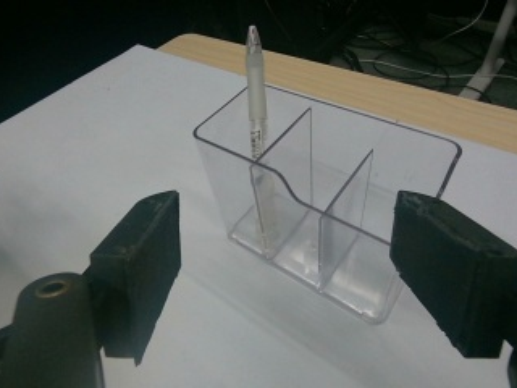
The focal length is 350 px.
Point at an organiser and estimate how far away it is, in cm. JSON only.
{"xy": [296, 230], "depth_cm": 19.4}
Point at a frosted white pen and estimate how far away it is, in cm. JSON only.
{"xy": [254, 47], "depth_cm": 20.9}
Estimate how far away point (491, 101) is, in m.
1.295
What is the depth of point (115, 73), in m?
0.473
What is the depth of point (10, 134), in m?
0.402
